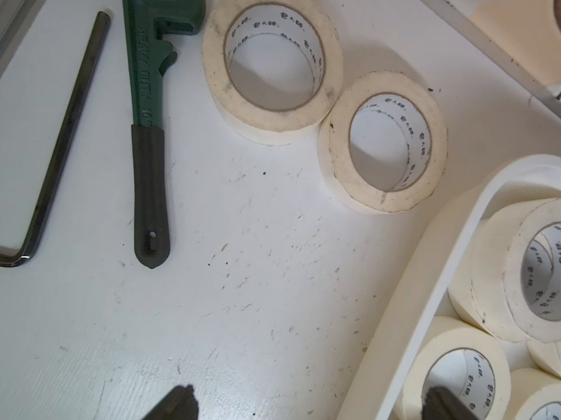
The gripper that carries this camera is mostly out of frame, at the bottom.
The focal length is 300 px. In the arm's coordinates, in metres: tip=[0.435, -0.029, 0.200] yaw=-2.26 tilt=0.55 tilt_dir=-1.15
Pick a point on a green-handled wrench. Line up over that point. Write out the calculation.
Green-handled wrench: pixel (164, 3)
Where the gripper would land: (259, 295)
Error right in the image ≈ -0.075 m
Error up in the image ≈ 0.220 m
Image right, in the arm's axes = (cos(yaw), sin(yaw)) = (cos(-2.26), sin(-2.26)) = (-0.636, -0.772)
Image up, in the arm's axes = (-sin(yaw), cos(yaw)) = (0.772, -0.636)
Move = error right × image right + error up × image up = -0.075 × (-0.636, -0.772) + 0.220 × (0.772, -0.636) = (0.218, -0.082) m
New position = tip + move = (0.435, -0.029) + (0.218, -0.082) = (0.653, -0.111) m
Distance to move = √(0.218² + (-0.082)²) = 0.233 m
Lined up before moving (within 0.02 m)? 0.233 ≥ 0.02, so no
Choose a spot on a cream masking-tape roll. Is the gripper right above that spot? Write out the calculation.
Cream masking-tape roll: pixel (264, 7)
Where the gripper would land: (259, 295)
Error right in the image ≈ 0.000 m
Error up in the image ≈ 0.222 m
Image right, in the arm's axes = (cos(yaw), sin(yaw)) = (cos(-2.26), sin(-2.26)) = (-0.636, -0.772)
Image up, in the arm's axes = (-sin(yaw), cos(yaw)) = (0.772, -0.636)
Move = error right × image right + error up × image up = 0.000 × (-0.636, -0.772) + 0.222 × (0.772, -0.636) = (0.171, -0.141) m
New position = tip + move = (0.435, -0.029) + (0.171, -0.141) = (0.606, -0.170) m
Distance to move = √(0.171² + (-0.141)²) = 0.222 m
Lined up (within 0.02 m)? 0.222 ≥ 0.02, so no
